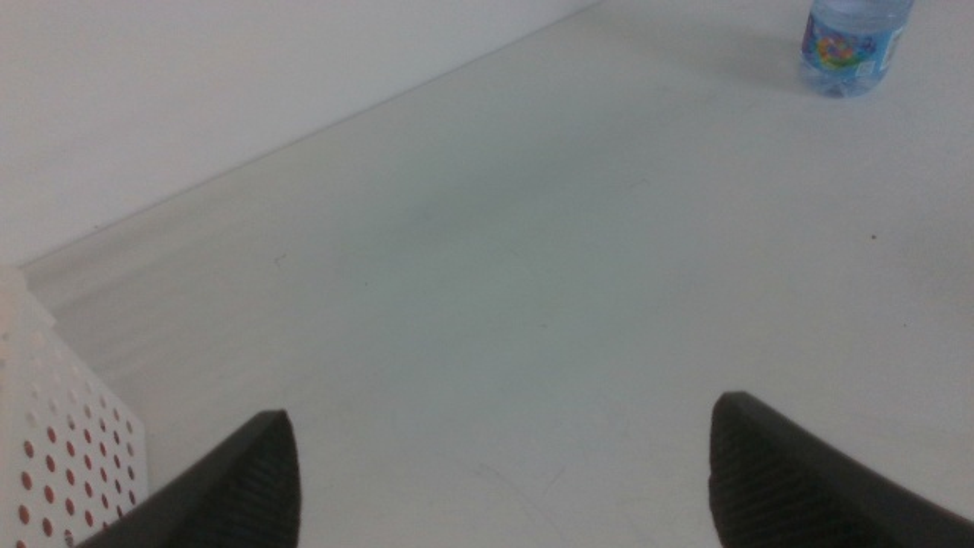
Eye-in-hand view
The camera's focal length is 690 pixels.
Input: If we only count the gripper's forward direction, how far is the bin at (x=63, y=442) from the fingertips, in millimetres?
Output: 190 millimetres
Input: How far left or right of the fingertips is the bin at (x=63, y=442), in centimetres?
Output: 21.4 centimetres left
